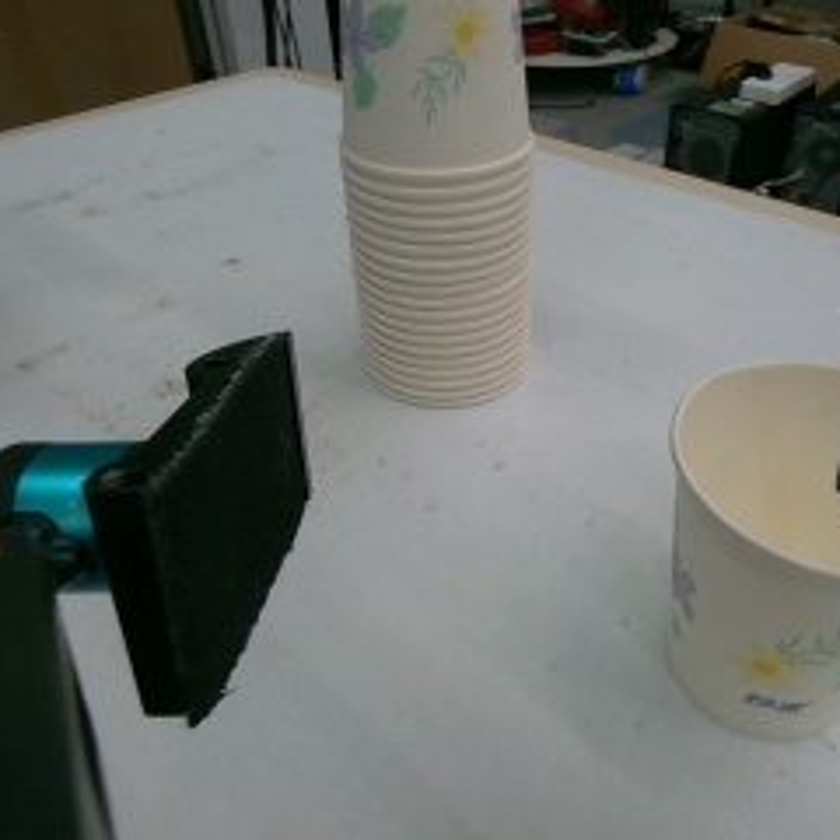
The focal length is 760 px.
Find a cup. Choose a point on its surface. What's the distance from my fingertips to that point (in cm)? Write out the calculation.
Where the fingertips would meet: at (573, 463), depth ≈ 11.2 cm
Cup: at (796, 607), depth ≈ 15.8 cm
Ahead = object depth - fingertip depth = 15.8 - 11.2 = 4.6 cm
Right of the fingertips ≈ 5.0 cm
Down from the fingertips ≈ 3.3 cm
Total distance = sqrt(ahead^2 + right^2 + down^2) = sqrt(4.6^2 + 5.0^2 + 3.3^2) = 7.6 cm
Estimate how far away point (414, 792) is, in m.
0.19
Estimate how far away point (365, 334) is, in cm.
31.4
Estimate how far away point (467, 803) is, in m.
0.19
